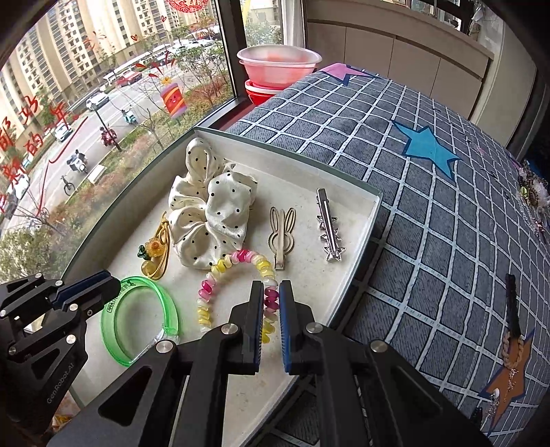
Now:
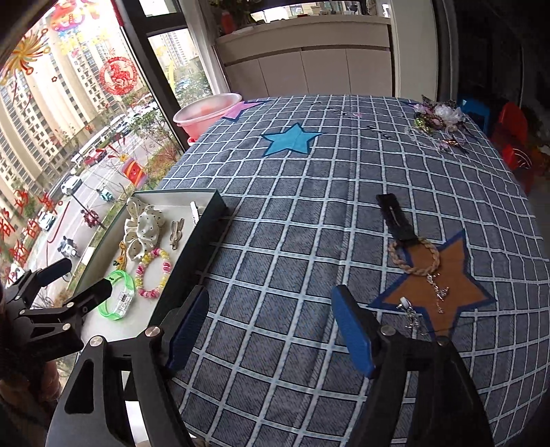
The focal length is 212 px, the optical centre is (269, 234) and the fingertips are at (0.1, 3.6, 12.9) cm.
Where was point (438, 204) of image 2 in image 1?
[530, 297]
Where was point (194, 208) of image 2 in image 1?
[323, 202]
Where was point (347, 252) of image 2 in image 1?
[484, 337]
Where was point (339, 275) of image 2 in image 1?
[473, 362]
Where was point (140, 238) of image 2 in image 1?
[214, 226]
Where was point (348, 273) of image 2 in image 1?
[479, 361]
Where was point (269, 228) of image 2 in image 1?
[430, 284]
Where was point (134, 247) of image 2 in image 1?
[194, 240]
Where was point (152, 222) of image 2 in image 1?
[241, 201]
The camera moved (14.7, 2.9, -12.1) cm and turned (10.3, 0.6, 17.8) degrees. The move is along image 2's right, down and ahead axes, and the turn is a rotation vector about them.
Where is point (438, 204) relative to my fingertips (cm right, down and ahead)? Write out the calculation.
In image 1: (530, 297)
Lens distortion: too large to triangulate
Depth by eye ≈ 21.3 cm
Right of the camera ≈ 22.6 cm
Down from the camera ≈ -4.1 cm
From the fingertips = (right, down, depth) - fingertips = (22.6, -4.1, 21.3) - (0.1, 3.6, 12.9) = (22.5, -7.7, 8.4) cm
If I closed now, would that point be between the fingertips? no
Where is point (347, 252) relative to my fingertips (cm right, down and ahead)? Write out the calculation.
In image 1: (484, 337)
Lens distortion: too large to triangulate
Depth by eye ≈ 21.1 cm
Right of the camera ≈ 8.2 cm
Down from the camera ≈ 1.8 cm
From the fingertips = (right, down, depth) - fingertips = (8.2, 1.8, 21.1) - (0.1, 3.6, 12.9) = (8.1, -1.8, 8.2) cm
If I closed now, would that point be between the fingertips? no
